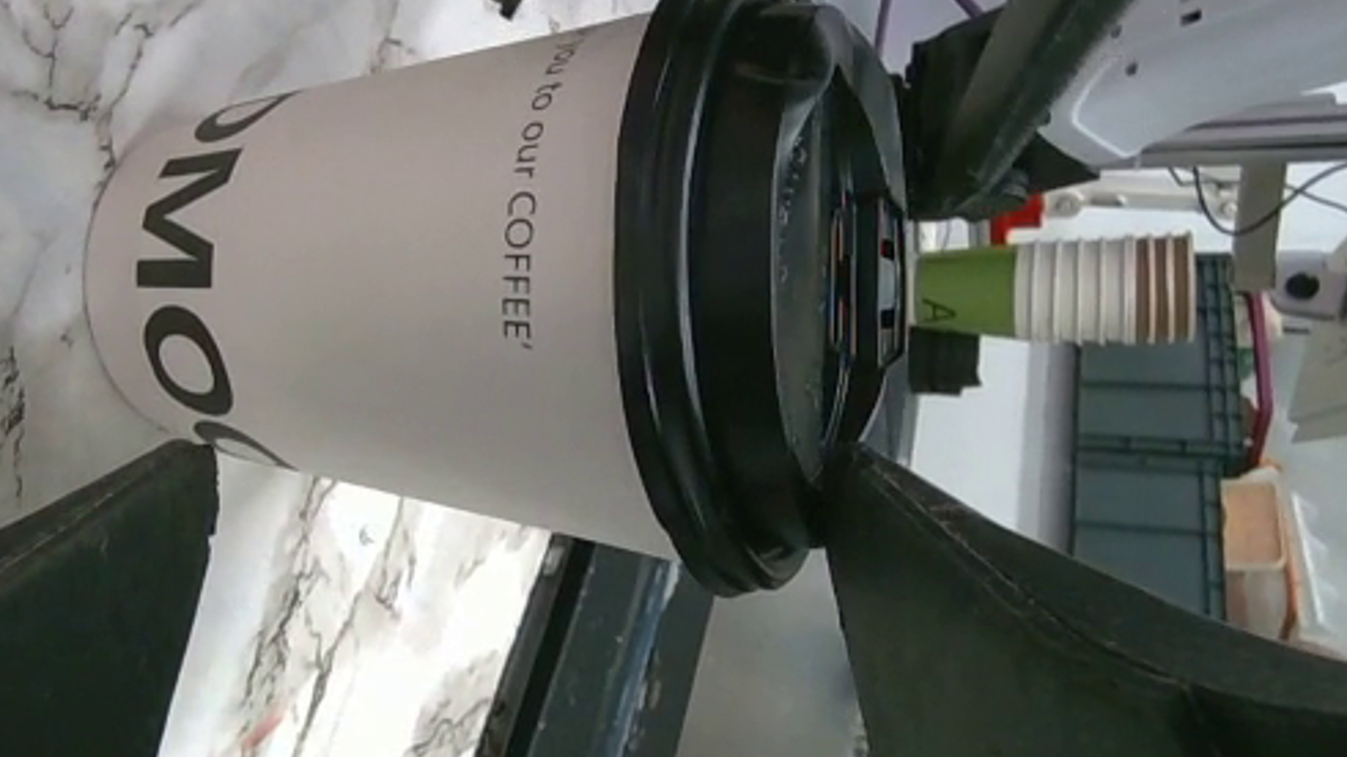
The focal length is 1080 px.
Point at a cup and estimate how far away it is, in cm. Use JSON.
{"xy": [547, 281], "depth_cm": 13.1}
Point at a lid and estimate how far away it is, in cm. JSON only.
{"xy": [761, 176], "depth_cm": 12.4}
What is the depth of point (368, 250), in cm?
14.7
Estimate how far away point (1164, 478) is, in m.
2.391
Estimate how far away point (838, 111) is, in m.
0.154
